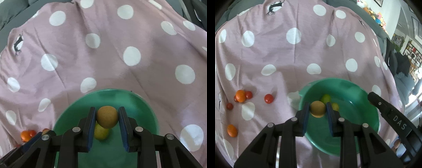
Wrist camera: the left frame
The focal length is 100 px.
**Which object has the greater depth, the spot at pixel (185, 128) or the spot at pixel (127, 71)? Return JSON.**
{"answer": "spot at pixel (127, 71)"}

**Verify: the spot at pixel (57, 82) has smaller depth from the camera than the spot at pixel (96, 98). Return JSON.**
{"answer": false}

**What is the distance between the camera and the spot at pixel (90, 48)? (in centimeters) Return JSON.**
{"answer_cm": 40.2}

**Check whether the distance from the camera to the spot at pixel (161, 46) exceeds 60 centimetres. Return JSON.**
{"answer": false}

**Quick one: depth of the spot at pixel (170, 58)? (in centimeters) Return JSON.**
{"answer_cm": 27.9}

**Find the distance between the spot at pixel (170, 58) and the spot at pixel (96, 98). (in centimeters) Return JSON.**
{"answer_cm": 26.2}

